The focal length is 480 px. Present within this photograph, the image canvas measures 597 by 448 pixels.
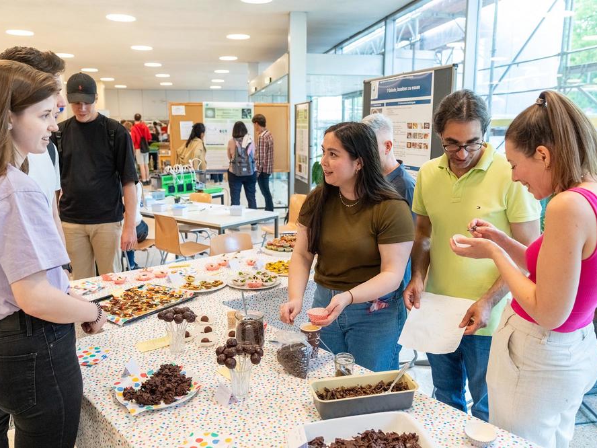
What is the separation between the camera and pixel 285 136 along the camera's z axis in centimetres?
751

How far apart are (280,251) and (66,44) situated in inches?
273

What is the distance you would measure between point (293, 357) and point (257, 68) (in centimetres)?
982

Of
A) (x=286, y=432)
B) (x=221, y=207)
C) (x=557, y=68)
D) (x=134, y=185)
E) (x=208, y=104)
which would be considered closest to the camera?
(x=286, y=432)

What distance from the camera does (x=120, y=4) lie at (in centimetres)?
542

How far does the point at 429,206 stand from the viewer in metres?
1.87

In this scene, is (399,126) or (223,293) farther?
(399,126)

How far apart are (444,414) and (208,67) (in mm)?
11197

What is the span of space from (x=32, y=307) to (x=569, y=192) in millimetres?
1254

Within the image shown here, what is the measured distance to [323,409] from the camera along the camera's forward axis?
1253mm

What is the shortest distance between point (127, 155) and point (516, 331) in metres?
2.38

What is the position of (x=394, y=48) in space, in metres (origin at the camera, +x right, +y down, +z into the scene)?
(1.29, -2.34, 6.48)

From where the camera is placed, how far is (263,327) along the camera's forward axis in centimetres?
164

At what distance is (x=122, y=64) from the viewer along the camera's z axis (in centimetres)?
1065

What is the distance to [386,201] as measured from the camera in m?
1.72

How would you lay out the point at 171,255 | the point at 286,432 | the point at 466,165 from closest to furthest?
the point at 286,432 < the point at 466,165 < the point at 171,255

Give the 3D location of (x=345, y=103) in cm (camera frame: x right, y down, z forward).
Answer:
(67, -173, 695)

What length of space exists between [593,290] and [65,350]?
4.33 feet

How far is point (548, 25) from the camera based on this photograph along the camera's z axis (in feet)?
11.7

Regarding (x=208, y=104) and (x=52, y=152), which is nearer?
(x=52, y=152)

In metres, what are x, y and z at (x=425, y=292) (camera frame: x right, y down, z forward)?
(0.49, 0.26, 1.87)

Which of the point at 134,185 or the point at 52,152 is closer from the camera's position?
the point at 52,152

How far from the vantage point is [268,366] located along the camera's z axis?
158 centimetres
